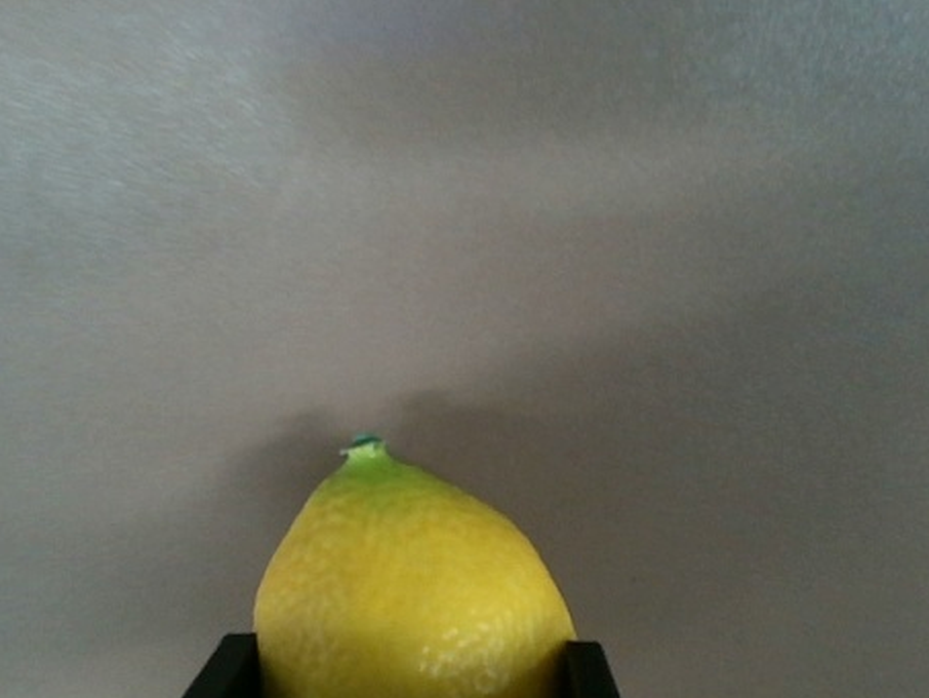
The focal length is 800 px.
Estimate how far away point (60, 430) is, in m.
0.18
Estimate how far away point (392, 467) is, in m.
0.17
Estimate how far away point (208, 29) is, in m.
0.15
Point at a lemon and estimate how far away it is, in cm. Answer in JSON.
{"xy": [411, 616], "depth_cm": 14.1}
